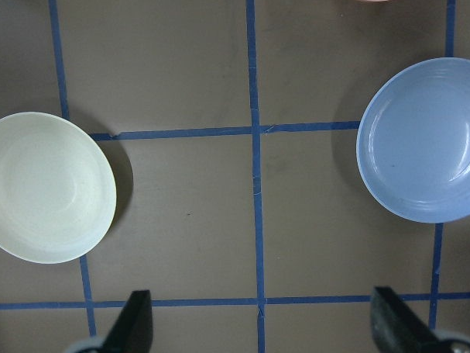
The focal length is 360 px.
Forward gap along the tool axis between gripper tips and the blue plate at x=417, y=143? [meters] 0.303 m more.
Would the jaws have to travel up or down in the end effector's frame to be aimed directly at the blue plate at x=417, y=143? Go up.
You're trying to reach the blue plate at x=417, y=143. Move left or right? The answer is right.
